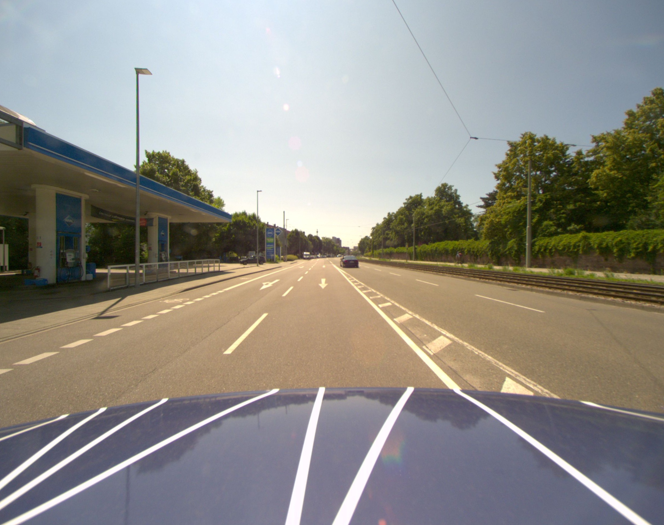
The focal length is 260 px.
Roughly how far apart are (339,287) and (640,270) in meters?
20.6

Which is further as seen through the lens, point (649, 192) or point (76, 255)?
point (649, 192)

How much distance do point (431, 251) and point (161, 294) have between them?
45.5 m

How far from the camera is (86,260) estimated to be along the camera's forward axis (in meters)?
13.8

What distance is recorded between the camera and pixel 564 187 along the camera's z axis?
27.1m

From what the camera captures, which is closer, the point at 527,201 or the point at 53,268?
the point at 53,268

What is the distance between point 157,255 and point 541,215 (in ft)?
117

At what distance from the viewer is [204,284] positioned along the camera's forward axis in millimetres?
14717

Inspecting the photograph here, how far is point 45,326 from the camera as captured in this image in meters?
6.40

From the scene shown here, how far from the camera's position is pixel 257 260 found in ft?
138

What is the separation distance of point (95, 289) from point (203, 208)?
30.1 ft

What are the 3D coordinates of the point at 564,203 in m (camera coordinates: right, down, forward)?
(22.94, -5.86, 26.63)

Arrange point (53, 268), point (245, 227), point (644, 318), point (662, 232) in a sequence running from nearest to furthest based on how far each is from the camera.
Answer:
point (644, 318)
point (53, 268)
point (662, 232)
point (245, 227)

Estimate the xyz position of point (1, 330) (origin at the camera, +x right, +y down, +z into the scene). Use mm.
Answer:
(-7857, 1616, 5971)

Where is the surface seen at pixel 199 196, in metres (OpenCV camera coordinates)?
(-19.92, -9.85, 38.27)

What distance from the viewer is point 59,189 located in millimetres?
11708

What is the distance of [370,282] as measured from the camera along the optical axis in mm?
15418

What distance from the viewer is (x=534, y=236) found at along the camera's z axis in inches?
1073

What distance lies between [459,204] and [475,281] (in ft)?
175

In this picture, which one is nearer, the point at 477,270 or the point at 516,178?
the point at 477,270

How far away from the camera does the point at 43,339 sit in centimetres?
568

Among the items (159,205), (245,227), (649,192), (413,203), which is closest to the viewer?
(159,205)

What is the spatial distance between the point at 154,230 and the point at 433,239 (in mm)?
52359
